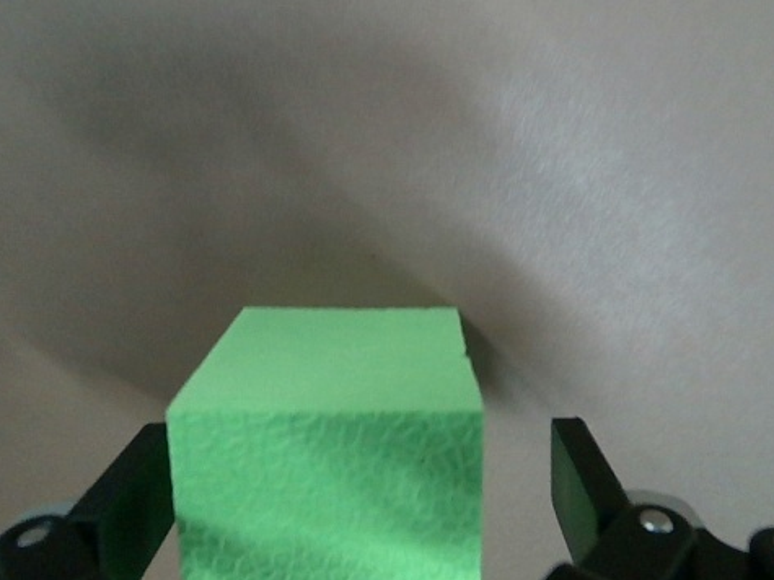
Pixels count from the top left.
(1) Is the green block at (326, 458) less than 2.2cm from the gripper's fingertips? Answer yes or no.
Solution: no
